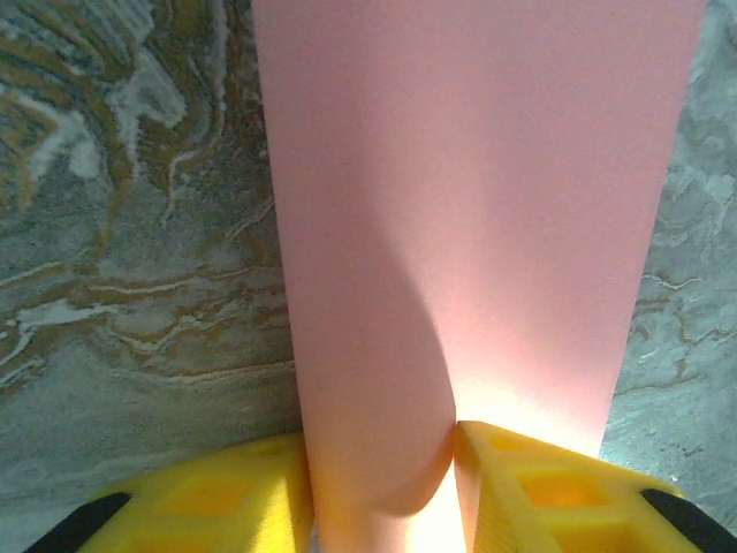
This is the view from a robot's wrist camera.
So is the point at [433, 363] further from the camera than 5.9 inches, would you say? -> no
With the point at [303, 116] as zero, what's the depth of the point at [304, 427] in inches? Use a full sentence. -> Behind the point at [303, 116], at a greater camera distance, sits the point at [304, 427], by 0.8 inches.
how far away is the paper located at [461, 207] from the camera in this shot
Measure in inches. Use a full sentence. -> The paper located at [461, 207] appears at a camera distance of 3.1 inches.
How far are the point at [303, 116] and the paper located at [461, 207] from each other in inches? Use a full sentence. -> Taking depth into account, the point at [303, 116] and the paper located at [461, 207] are 1.2 inches apart.
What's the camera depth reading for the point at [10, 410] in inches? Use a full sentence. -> The distance between the lens and the point at [10, 410] is 2.5 inches.
